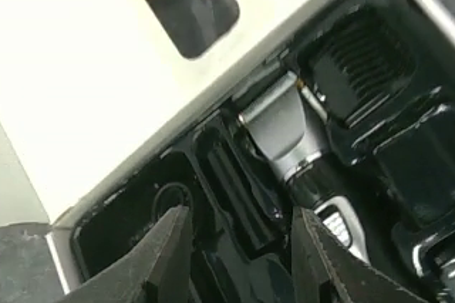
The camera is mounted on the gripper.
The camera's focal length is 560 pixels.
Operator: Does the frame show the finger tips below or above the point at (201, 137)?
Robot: The finger tips appear below the point at (201, 137) in the frame.
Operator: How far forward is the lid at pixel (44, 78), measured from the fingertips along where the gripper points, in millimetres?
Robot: Looks like 193 mm.
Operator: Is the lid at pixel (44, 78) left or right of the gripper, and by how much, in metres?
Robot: Close to 0.133 m left.
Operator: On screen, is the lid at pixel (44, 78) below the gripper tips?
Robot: No.
